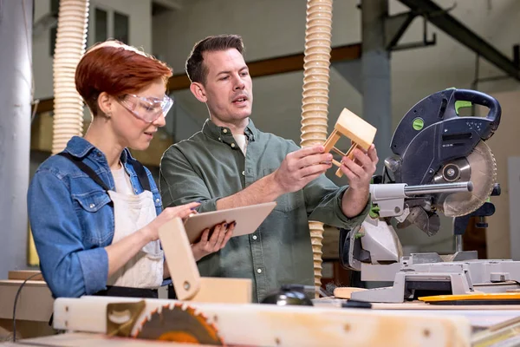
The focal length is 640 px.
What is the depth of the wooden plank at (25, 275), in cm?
398.6
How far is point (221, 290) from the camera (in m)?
1.500
